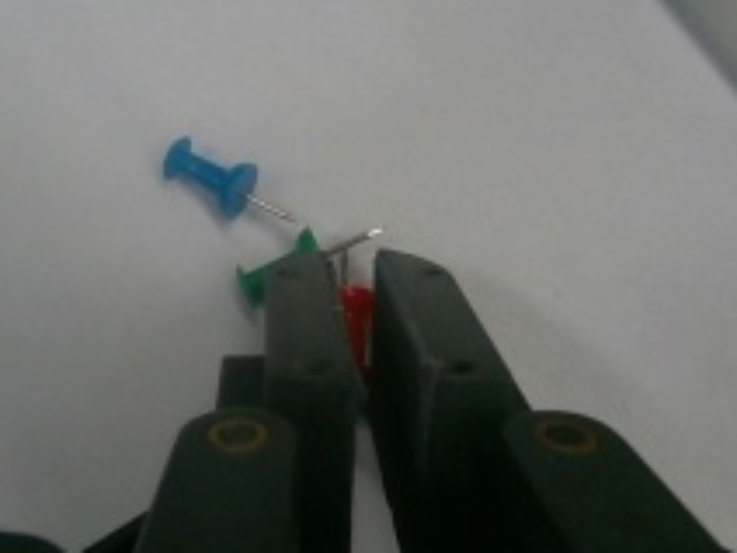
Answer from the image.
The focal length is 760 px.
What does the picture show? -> It shows a dark gripper among three colourful push pins on a pale surface.
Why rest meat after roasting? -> Resting lets the juices settle, so less is lost when the meat is cut.
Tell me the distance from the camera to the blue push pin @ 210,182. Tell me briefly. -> Maybe 11.4 centimeters.
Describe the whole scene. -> A dark two-jawed gripper reaches in from the bottom of the view over a plain, pale surface. A red push pin sits between its jaws, a green one is partly hidden behind the left jaw, and a blue one lies further up to the left.
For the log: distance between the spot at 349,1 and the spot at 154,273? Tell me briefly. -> Best guess: 5.5 centimeters.
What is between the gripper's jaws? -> A red push pin is between the gripper's jaws.
